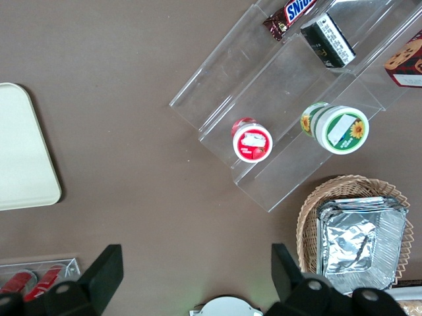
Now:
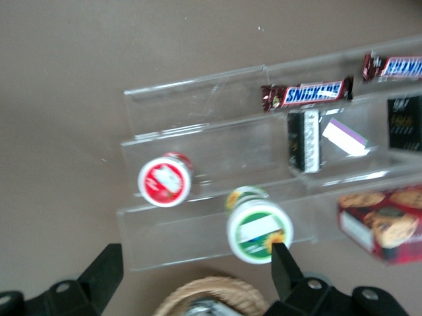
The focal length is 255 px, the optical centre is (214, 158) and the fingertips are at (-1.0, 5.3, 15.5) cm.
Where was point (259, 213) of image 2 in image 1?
[335, 119]
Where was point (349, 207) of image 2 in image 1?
[398, 66]
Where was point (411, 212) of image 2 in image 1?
out of view
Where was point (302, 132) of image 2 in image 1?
[324, 37]
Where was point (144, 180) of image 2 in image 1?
[239, 151]
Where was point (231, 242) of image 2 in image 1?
[328, 149]
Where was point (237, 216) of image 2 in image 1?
[321, 131]
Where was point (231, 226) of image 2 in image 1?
[321, 140]
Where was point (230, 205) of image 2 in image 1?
[307, 128]
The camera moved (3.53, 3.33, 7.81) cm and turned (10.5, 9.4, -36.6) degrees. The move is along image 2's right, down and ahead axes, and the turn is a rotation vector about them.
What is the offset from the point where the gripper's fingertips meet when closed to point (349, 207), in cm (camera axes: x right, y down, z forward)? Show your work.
In image 1: (398, 66)
Lens distortion: small
With the camera's turn undone = (398, 66) rotated by (-10.5, -9.4, 36.6) degrees = (344, 220)
Parallax in y = 220 − 207 = 13 px
Pixels from centre = 220 − 158 = 62 px
Depth = (focal length × move down − pixels from centre × move ahead) / parallax = (255 × 3.33 − 62 × 7.81) / 13 = (849.15 − 484.22) / 13 = 364.93 / 13 = 28.1 cm
Right of the camera ≈ 15.1 cm
Down from the camera ≈ 5.5 cm
Offset = (right, down, depth) − fingertips = (15.1, 5.5, 28.1) − (-1.0, 5.3, 15.5) = (16.1, 0.2, 12.6) cm
Would closing now pinch that exact spot? no
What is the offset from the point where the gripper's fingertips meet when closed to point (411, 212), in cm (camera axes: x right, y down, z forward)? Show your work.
In image 1: out of view, so can't triangulate
Estimated depth ≈ 23.8 cm
Right of the camera ≈ 18.6 cm
Down from the camera ≈ 5.1 cm
Offset = (right, down, depth) − fingertips = (18.6, 5.1, 23.8) − (-1.0, 5.3, 15.5) = (19.6, -0.2, 8.3) cm
Would closing now pinch that exact spot? no
